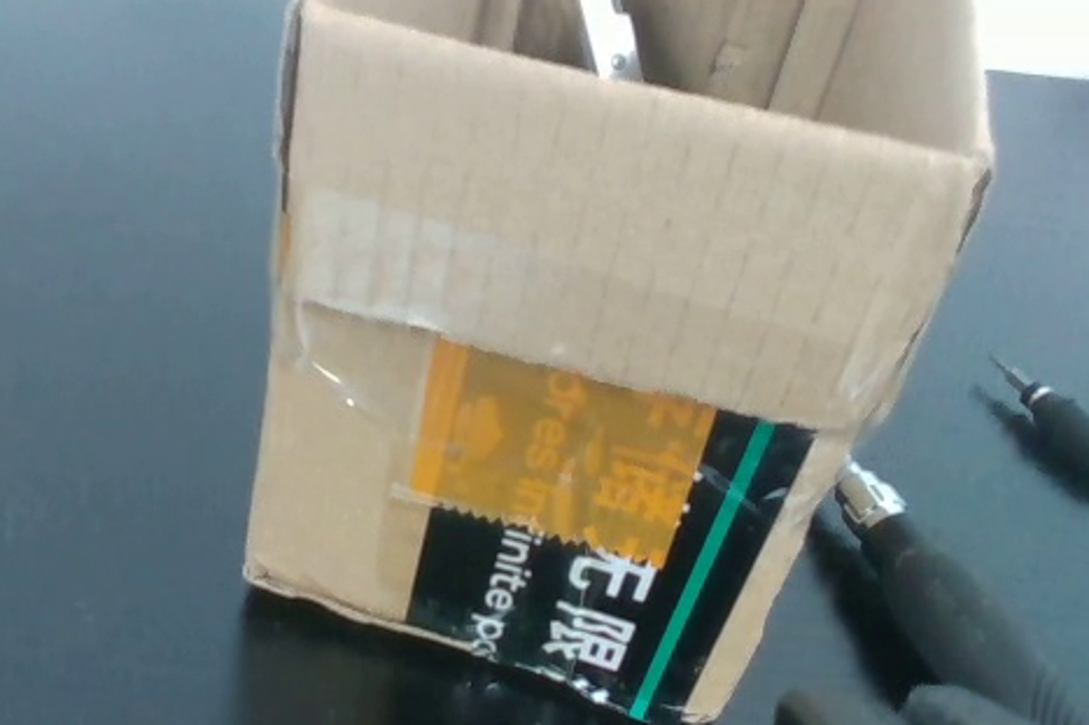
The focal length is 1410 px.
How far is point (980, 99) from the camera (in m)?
0.215
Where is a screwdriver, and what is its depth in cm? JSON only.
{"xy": [973, 649], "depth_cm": 29.7}
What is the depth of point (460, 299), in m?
0.237
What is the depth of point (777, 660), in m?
0.308
